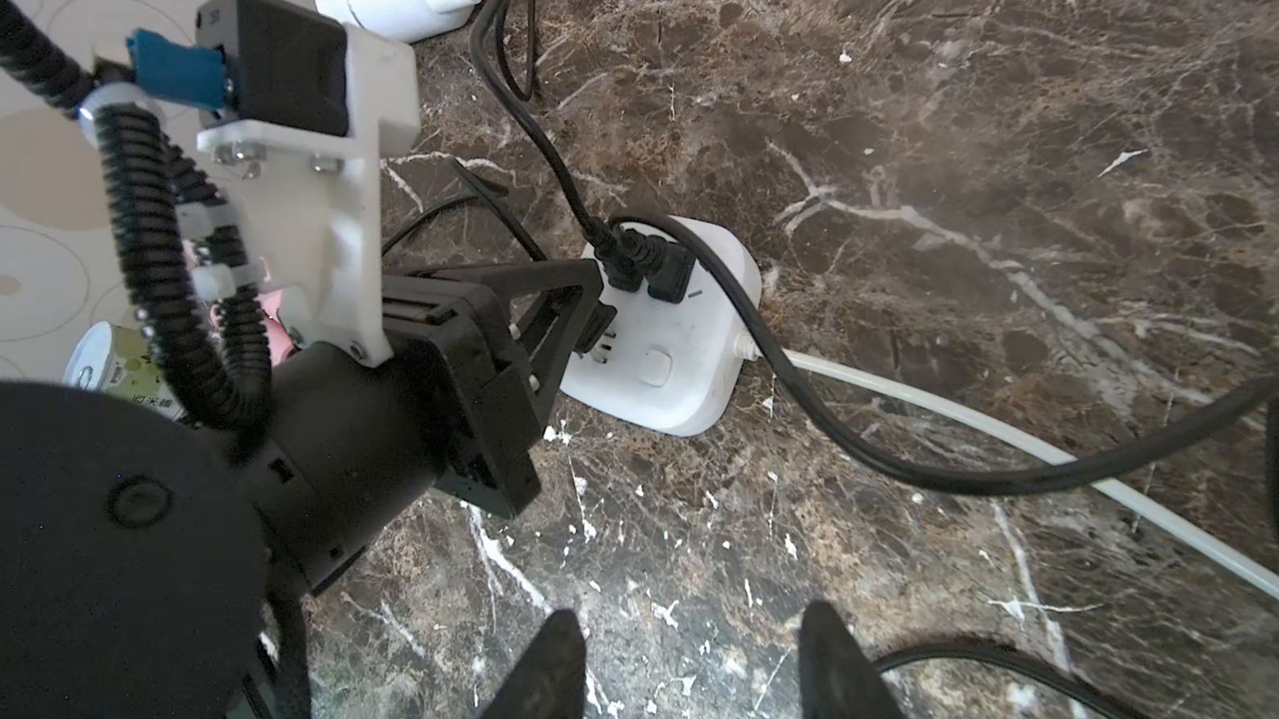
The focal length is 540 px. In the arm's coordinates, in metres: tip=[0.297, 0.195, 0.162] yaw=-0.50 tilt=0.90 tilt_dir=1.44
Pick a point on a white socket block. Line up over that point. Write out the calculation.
White socket block: pixel (655, 376)
Where the gripper would land: (842, 585)
Gap right in the picture ≈ -0.072 m
Gap up in the picture ≈ 0.082 m
Picture right, in the arm's axes = (cos(yaw), sin(yaw)) = (cos(-0.50), sin(-0.50)) = (0.878, -0.479)
Picture up, in the arm's axes = (-sin(yaw), cos(yaw)) = (0.479, 0.878)
Move = gap right × picture right + gap up × picture up = -0.072 × (0.878, -0.479) + 0.082 × (0.479, 0.878) = (-0.024, 0.106) m
Target = tip + move = (0.297, 0.195) + (-0.024, 0.106) = (0.273, 0.301) m
Length of the move = √((-0.024)² + 0.106²) = 0.109 m
Lined up before the move (within 0.02 m)? 0.109 ≥ 0.02, so no
